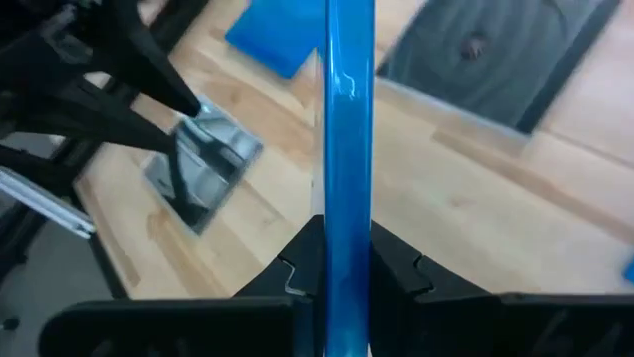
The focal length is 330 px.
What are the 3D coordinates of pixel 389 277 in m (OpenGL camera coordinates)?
(0.016, -0.022, -0.071)

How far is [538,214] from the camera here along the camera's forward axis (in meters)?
0.218

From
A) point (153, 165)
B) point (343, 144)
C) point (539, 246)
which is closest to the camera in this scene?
point (343, 144)

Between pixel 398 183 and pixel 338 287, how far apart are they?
199mm

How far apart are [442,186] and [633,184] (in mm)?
112

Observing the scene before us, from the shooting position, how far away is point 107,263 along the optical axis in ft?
1.309

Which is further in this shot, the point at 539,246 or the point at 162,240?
the point at 162,240

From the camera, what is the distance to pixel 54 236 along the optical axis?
46.9 centimetres

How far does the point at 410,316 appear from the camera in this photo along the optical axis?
0.063m

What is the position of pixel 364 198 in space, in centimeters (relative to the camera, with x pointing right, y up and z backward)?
(1.2, -0.5, -8.0)

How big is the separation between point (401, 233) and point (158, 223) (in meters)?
0.283

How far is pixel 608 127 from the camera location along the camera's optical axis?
0.217 meters

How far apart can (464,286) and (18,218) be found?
65.8 cm

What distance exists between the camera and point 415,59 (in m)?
0.295

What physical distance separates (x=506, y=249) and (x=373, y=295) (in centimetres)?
17.8

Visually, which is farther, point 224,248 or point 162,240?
point 162,240

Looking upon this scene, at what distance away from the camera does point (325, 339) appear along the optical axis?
0.081 m

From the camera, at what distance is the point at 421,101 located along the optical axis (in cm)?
28.2

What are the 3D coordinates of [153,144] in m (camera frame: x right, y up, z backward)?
(-0.089, 0.019, -0.175)

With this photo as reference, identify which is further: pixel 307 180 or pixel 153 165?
pixel 153 165

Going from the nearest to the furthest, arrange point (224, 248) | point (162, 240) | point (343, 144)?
point (343, 144)
point (224, 248)
point (162, 240)

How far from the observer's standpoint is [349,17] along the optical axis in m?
0.077

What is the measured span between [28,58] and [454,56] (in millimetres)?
285
